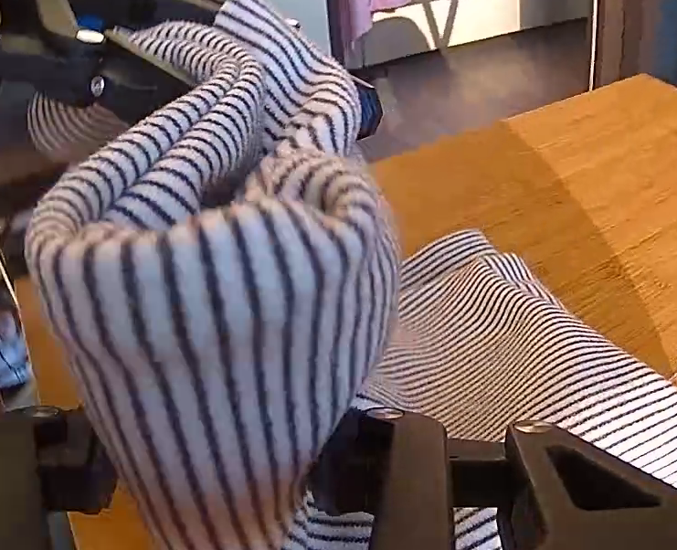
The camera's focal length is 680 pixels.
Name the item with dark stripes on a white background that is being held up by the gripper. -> A striped cloth
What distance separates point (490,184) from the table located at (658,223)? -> 12.0 cm
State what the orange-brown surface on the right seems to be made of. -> It seems to be made of wood.
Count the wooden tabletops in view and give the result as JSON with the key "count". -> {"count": 1}
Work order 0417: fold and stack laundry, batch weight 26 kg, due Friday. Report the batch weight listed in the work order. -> The batch weight listed is 26 kg.
